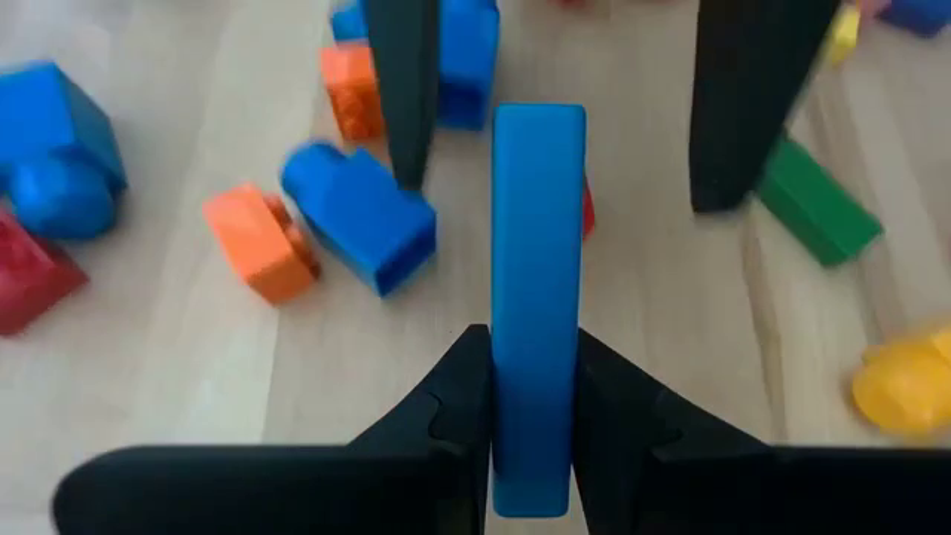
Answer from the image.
[request] Would a gripper starting at the left edge of the image have more or less risk of hitting the orange block @ (269,253) than one at the right edge?
[reply] more
[request] If the photo were cut along a vertical line running between the orange block @ (269,253) and the blue brick @ (540,128), which piece would hold the blue brick @ (540,128), the left or right one?
[reply] right
